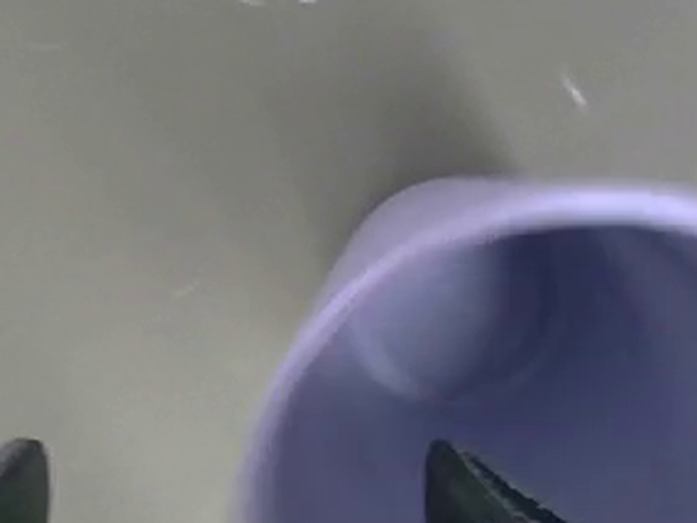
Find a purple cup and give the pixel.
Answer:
(651, 446)

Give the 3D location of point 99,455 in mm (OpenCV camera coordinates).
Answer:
(-69, 53, 256)

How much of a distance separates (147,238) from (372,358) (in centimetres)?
6.6

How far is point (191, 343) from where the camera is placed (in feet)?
0.820

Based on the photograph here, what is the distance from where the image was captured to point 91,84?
9.29 inches

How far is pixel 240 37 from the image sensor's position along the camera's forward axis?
0.772 feet

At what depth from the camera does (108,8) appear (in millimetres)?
233

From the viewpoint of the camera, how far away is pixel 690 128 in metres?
0.243

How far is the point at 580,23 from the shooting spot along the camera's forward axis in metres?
0.237

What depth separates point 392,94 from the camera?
0.239 m

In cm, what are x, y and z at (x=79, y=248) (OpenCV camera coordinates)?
(-7.0, -0.4, 24.4)

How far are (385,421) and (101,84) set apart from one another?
11.0 centimetres

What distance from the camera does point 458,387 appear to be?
9.89 inches

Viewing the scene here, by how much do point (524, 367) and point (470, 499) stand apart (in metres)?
0.129

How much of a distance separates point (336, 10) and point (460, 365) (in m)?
0.094
